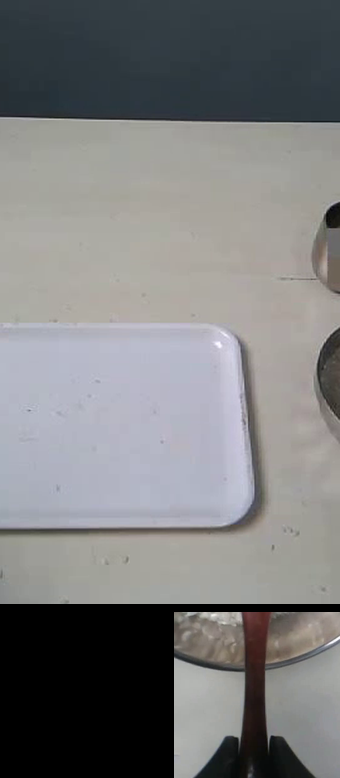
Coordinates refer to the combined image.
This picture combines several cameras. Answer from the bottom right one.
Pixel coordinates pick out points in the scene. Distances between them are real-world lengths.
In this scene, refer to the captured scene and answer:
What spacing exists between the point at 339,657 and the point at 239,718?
11.1 centimetres

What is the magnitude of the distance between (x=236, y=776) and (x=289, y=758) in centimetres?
2.2

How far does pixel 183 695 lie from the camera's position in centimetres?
21.7

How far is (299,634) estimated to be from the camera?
0.141 m

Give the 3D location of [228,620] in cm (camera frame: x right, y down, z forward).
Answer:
(-1.5, -3.9, 13.5)

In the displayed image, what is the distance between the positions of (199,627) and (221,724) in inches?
5.29

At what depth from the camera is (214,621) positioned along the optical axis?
0.135m

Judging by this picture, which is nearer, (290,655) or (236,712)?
(290,655)

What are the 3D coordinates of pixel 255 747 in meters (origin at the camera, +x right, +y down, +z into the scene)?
(-0.001, 0.020, 0.101)

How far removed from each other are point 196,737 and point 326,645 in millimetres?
174

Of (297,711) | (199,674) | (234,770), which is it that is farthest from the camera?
(297,711)

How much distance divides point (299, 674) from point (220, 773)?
167mm

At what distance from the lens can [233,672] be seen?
214mm

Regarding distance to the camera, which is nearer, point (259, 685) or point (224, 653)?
point (259, 685)

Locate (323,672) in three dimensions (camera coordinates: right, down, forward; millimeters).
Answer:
(63, -21, 245)

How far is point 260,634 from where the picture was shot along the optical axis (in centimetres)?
9.6

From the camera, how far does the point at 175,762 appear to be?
0.279 meters

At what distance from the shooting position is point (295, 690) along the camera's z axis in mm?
252

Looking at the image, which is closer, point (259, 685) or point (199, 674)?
point (259, 685)

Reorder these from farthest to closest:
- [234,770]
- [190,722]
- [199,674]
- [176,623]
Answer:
[190,722] → [199,674] → [176,623] → [234,770]

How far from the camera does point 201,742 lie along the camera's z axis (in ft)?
0.880

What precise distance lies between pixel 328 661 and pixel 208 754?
160 mm

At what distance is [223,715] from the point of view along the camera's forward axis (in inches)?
9.75
